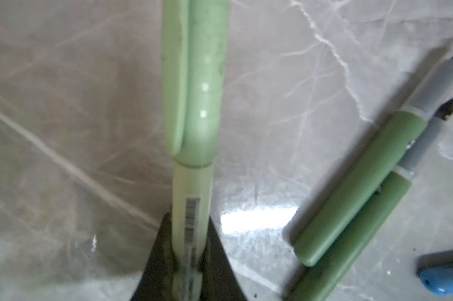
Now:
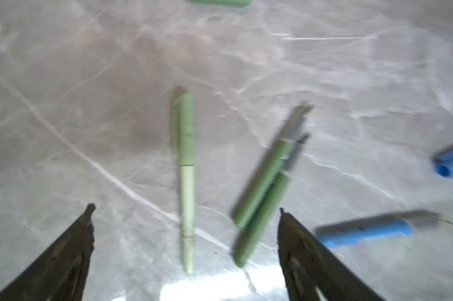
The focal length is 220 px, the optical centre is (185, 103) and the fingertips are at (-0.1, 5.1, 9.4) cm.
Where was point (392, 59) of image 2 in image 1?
out of view
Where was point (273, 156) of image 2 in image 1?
[385, 140]
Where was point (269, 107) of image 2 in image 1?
[386, 44]
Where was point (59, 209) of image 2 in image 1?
out of view
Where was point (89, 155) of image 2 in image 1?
[10, 113]
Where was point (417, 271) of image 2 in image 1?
out of view
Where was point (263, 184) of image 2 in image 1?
[363, 191]
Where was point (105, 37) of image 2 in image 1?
out of view
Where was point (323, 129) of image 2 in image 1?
out of view
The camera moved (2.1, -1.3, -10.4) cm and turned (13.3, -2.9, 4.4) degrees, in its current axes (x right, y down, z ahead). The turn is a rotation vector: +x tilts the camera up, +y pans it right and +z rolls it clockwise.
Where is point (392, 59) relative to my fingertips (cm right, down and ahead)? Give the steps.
Match in image 1: out of view, so can't triangulate
Estimated depth ≈ 22.5 cm
Right of the camera ≈ 21.2 cm
Down from the camera ≈ -4.2 cm
From the fingertips = (right, down, depth) - fingertips = (21.2, -4.2, 22.5) - (-0.1, 5.1, 9.4) = (21.3, -9.3, 13.1) cm
Between the fingers? no
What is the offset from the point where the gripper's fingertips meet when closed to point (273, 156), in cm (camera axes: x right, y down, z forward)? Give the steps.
Match in image 1: (385, 140)
Lens distortion: small
Without the rotation = (385, 140) rotated by (-13.3, 2.9, -4.4) degrees = (425, 181)
Shift in x = 425 - 273 = 152 px
Pixels from centre = 425 - 185 = 240 px
Depth = (focal length * move right - pixels from centre * move ahead) / shift = (220 * 2.1 - 240 * (-10.4)) / 152 = (462 - (-2496)) / 152 = 2958 / 152 = 19.5 cm
Right of the camera ≈ 7.8 cm
Down from the camera ≈ 4.4 cm
From the fingertips = (right, down, depth) - fingertips = (7.8, 4.4, 19.5) - (-0.1, 5.1, 9.4) = (7.9, -0.7, 10.1) cm
Between the fingers? no
